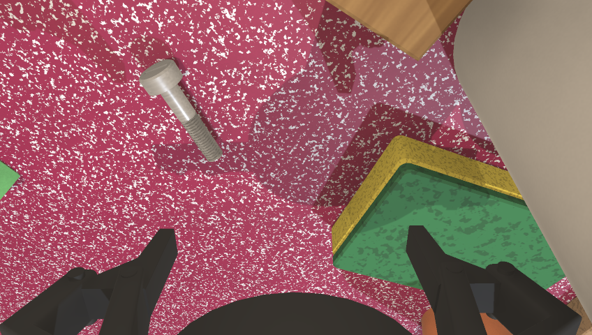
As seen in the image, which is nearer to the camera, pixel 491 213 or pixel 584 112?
pixel 584 112

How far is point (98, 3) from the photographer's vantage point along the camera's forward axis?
14.2cm

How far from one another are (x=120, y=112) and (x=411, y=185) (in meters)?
0.129

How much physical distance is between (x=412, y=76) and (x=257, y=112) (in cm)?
6.6

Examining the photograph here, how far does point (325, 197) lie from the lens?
20.3 cm

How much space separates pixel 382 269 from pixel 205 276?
0.119 meters

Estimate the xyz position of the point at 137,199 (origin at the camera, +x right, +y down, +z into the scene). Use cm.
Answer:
(-8.5, 1.7, 21.0)

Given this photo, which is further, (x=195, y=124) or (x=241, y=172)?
(x=241, y=172)

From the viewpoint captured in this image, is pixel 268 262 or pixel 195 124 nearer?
pixel 195 124

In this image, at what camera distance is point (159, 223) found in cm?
22.2

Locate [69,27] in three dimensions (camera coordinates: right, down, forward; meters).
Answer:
(-0.085, -0.053, 0.148)

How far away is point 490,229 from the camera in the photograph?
17.6cm

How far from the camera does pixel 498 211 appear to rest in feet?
0.553

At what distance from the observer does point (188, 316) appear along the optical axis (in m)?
0.293

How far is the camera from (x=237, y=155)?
0.187 m

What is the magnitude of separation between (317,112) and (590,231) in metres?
0.111

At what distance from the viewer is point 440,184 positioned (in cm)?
15.9
